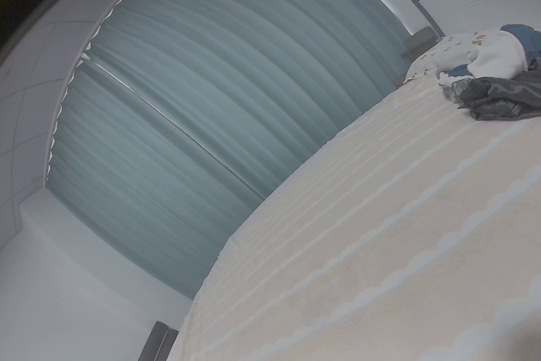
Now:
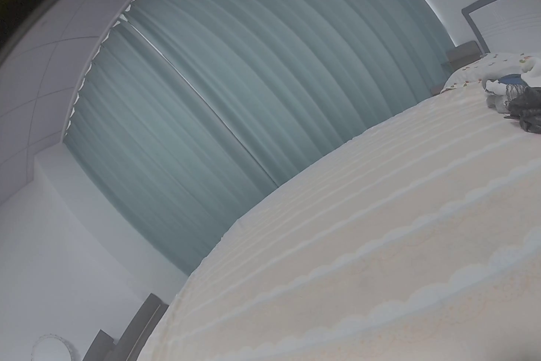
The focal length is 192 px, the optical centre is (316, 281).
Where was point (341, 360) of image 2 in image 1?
[339, 335]
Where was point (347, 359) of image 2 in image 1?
[343, 334]
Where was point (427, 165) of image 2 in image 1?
[391, 168]
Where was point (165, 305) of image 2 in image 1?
[173, 330]
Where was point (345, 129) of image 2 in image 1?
[318, 134]
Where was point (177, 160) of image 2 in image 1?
[162, 189]
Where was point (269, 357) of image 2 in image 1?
[287, 347]
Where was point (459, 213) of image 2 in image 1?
[415, 211]
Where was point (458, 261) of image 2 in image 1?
[414, 250]
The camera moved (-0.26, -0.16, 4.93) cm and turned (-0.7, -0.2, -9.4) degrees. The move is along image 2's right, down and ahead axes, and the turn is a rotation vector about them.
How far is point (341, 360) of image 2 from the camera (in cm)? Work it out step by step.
Match in image 1: (339, 335)
Lens distortion: small
Corrected for the turn = (339, 335) rotated by (0.7, 0.2, 9.4) degrees = (331, 336)
Shift in y = 336 - 360 = -24 px
Pixels from centre = 336 - 281 = 55 px
Depth = (focal length × move down - pixels from centre × move ahead) / shift = (192 × (-0.16) - 55 × 4.93) / (-24) = (-30.72 - 271.15) / (-24) = -301.87 / (-24) = 12.6 cm
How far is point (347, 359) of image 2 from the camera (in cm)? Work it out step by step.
Match in image 1: (343, 334)
Lens distortion: small
Corrected for the turn = (343, 334) rotated by (0.7, 0.2, 9.4) degrees = (335, 335)
Shift in y = 335 - 359 = -24 px
Pixels from centre = 335 - 281 = 54 px
Depth = (focal length × move down - pixels from centre × move ahead) / shift = (192 × (-0.16) - 54 × 4.93) / (-24) = (-30.72 - 266.22) / (-24) = -296.94 / (-24) = 12.4 cm
